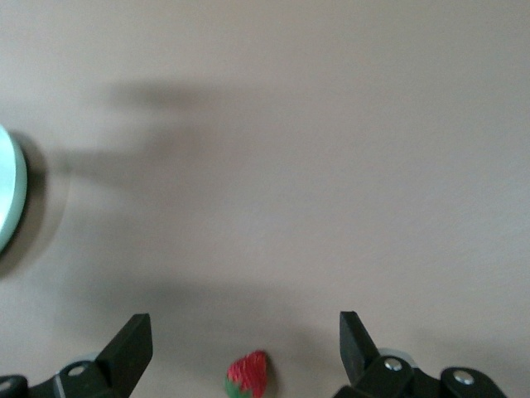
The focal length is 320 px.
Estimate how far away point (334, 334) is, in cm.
23.5
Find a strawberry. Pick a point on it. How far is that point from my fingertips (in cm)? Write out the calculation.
Where the fingertips would meet: pixel (245, 317), depth ≈ 16.4 cm
Strawberry: pixel (249, 376), depth ≈ 22.8 cm
Forward = object depth − fingertip depth = 22.8 − 16.4 = 6.4 cm
Right of the fingertips ≈ -0.2 cm
Down from the fingertips ≈ 6.6 cm
Total distance = √(forward² + right² + down²) = √(6.4² + (-0.2)² + 6.6²) = 9.2 cm
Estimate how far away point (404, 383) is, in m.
0.09
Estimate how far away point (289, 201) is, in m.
0.27
